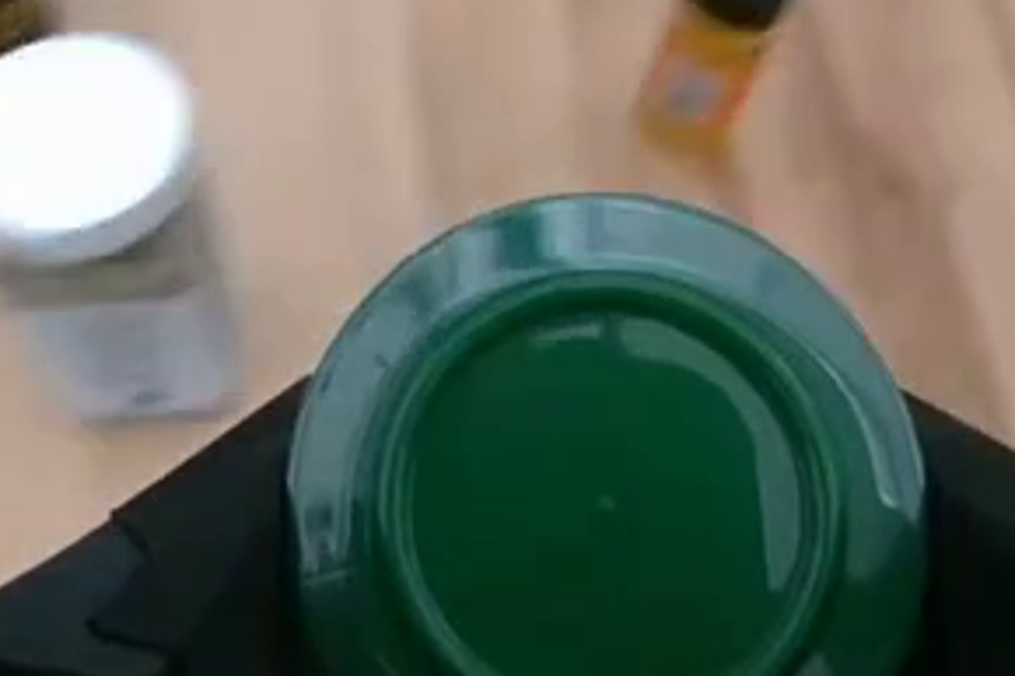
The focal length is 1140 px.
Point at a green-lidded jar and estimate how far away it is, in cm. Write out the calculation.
Position in the image: (607, 478)
Opposite edges: (295, 518), (922, 518)
Apparent size = 922 - 295 = 627 px
True size: about 4.3 cm
Depth = focal length * true size / apparent size = 1140 * 4.3 / 627 = 7.8 cm
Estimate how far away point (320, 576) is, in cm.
7.6
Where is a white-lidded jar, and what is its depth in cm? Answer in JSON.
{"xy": [64, 159], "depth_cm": 21.4}
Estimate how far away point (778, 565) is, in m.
0.075
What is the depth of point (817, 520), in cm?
7.5
